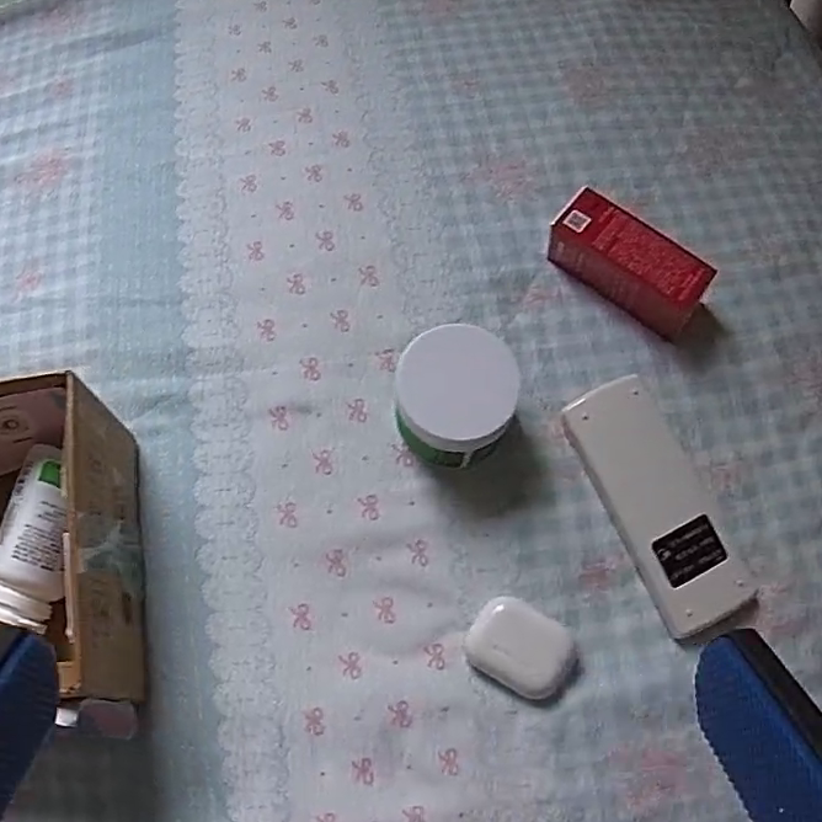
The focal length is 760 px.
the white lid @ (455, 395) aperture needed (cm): 6.8
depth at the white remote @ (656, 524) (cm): 41.4
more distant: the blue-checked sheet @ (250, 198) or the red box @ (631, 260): blue-checked sheet
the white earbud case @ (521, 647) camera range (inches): 15.6
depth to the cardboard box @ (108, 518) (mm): 397
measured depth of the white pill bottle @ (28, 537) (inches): 15.8
